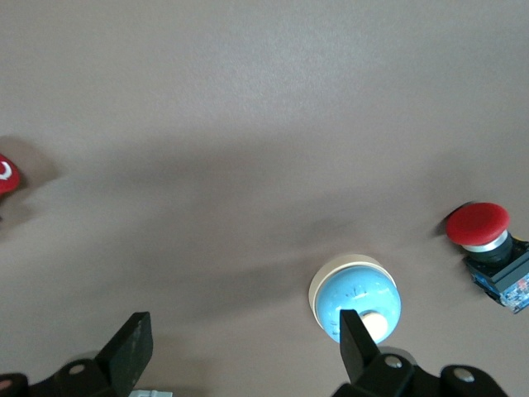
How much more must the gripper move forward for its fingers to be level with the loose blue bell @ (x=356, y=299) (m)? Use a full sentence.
Depth-wise, along the approach, the loose blue bell @ (x=356, y=299) lies in front of the fingers by 0.042 metres.
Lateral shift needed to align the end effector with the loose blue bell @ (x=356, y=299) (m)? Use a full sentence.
Seen from the wrist camera, the loose blue bell @ (x=356, y=299) is offset from the fingertips by 0.070 metres to the right.
